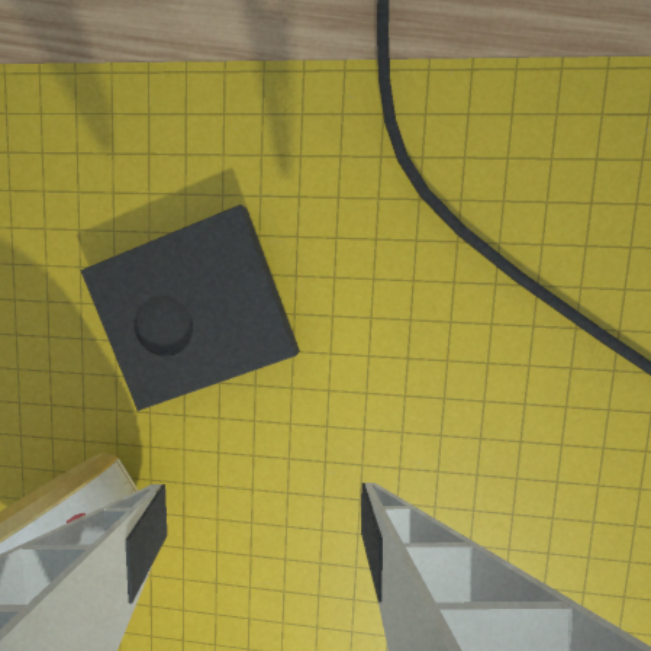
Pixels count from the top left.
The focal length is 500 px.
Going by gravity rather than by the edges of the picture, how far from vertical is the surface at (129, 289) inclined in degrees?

90 degrees

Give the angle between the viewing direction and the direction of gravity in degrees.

8 degrees

